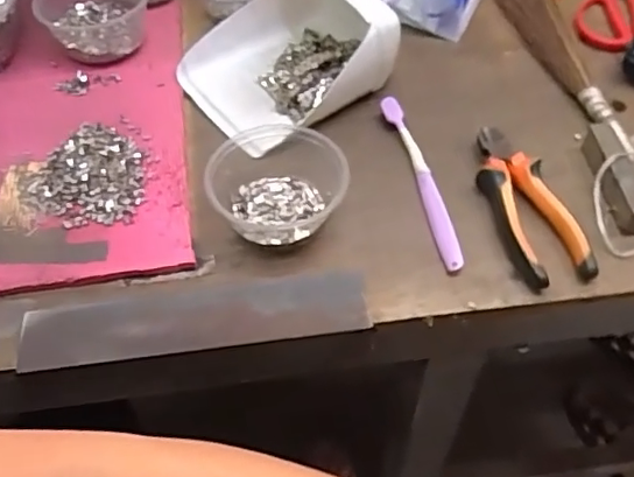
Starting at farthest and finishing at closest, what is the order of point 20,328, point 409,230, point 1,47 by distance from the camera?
point 1,47, point 409,230, point 20,328

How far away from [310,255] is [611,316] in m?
0.23

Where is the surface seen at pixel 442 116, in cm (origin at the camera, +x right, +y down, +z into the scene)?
(11.3, -11.2, 60.1)

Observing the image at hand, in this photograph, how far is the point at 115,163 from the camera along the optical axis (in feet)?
1.75

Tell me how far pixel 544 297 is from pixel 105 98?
1.389 feet

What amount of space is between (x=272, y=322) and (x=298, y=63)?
0.906 ft

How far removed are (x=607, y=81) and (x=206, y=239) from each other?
0.41m

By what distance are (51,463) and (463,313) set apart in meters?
0.30

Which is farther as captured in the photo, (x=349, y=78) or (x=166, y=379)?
(x=349, y=78)

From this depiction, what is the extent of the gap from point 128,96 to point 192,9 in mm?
181

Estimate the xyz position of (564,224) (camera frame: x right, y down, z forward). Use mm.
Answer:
(184, -12, 509)

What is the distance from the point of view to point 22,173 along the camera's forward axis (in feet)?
1.78

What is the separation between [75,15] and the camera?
2.099ft

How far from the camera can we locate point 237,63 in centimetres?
64.0

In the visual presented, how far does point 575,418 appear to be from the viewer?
1.11m

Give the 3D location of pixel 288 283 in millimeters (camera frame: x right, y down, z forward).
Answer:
(-22, 33, 489)

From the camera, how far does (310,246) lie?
20.10 inches

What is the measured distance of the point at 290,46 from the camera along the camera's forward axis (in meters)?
0.65

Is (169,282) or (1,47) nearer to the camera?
(169,282)

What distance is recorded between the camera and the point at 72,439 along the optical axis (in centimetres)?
31.0

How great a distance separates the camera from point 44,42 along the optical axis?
26.04 inches

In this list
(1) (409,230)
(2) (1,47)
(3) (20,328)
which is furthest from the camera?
(2) (1,47)

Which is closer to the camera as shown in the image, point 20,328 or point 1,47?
point 20,328
